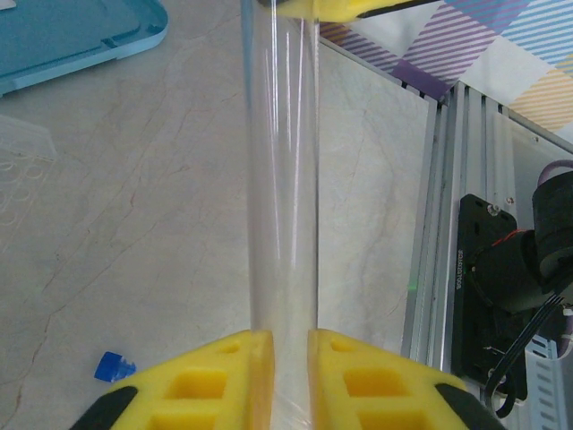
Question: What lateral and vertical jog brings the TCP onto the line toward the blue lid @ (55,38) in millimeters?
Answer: 198 left; 79 up

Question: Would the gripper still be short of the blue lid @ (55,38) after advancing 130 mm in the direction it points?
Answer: yes

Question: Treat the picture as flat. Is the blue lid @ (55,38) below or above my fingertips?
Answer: above

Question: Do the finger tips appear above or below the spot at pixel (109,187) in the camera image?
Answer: below

